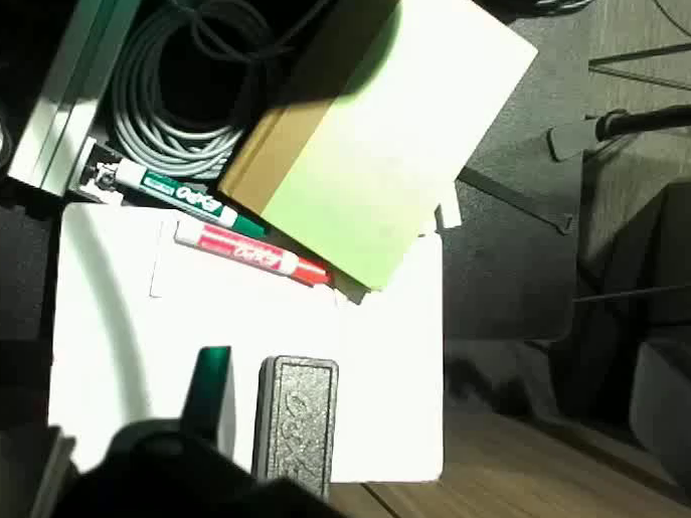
Give me the depth of the point at [363, 312]. (in cm) Return JSON. -> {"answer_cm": 57.6}
What's the depth to the eraser @ [304, 420]? (in cm) Return JSON. -> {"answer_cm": 53.5}
If you measured straight from the point at [605, 499] to the point at [73, 277] with a ruler, what would you get? (in cm) Return JSON. -> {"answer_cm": 99.7}
What's the camera depth reading for the point at [149, 107]? (in cm) Return JSON. -> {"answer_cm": 53.8}
Along the viewing direction, how far away is the point at [304, 417]? (in cm) Return JSON. -> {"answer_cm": 53.6}
Estimate how far the point at [407, 436] lies from the eraser @ [304, 420] in the physical scene. (in cm) Return JSON. -> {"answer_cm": 8.6}
Say how far the point at [363, 312] is from the point at [147, 118]. (in cm) Return JSON. -> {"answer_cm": 21.9}
